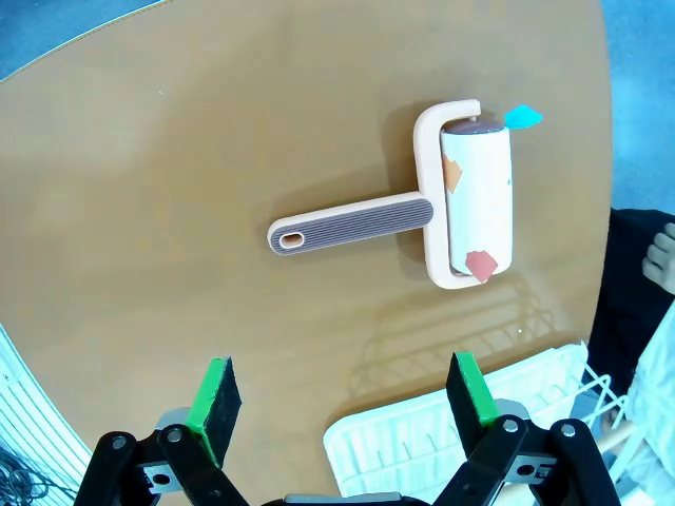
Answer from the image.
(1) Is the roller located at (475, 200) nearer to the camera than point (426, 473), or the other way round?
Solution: roller located at (475, 200)
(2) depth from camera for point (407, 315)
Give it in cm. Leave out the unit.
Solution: 32.1
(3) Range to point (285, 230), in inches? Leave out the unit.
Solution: 10.2
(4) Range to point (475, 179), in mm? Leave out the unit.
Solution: 242
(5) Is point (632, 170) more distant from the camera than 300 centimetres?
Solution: Nope.
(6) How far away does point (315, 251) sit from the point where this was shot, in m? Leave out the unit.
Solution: 0.281
